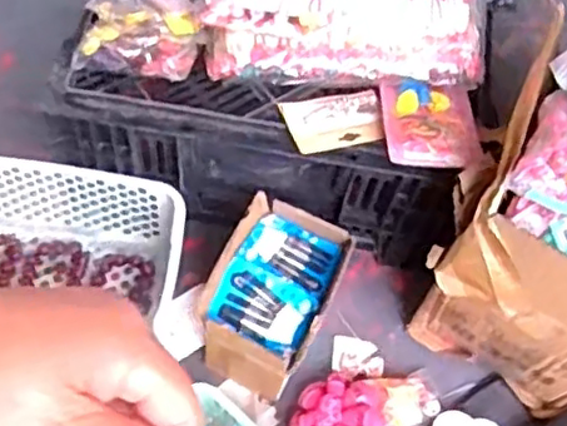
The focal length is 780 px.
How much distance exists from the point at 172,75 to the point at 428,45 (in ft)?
0.690

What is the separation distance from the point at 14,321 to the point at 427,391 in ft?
1.784

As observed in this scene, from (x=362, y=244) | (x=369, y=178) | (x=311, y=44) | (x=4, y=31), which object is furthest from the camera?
(x=4, y=31)

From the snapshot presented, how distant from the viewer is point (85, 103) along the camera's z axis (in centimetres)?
67.3

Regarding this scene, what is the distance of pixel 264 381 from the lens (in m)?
0.762

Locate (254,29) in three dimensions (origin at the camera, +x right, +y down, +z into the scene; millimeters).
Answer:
(-23, -147, 625)

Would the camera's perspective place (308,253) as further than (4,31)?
No

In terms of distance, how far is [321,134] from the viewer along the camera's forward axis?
2.159 ft

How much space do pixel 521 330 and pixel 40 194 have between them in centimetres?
45.9

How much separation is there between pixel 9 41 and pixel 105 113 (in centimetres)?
38.6

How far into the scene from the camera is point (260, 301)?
668 millimetres

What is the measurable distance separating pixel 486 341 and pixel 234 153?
27.6cm

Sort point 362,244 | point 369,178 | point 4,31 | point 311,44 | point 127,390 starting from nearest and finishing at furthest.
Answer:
point 127,390
point 311,44
point 369,178
point 362,244
point 4,31

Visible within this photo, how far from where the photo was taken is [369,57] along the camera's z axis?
637 mm

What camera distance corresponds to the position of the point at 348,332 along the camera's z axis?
76.7 cm

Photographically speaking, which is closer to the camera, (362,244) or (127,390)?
(127,390)

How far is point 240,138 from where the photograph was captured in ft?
2.195

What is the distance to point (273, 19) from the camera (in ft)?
2.061

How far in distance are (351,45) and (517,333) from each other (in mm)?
268

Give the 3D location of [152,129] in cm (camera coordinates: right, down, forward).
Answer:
(-11.4, -7.2, 67.5)

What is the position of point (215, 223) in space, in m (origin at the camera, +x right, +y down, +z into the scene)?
(-0.069, 0.011, 0.794)

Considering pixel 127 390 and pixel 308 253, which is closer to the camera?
pixel 127 390

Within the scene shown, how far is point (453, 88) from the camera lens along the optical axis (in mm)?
672
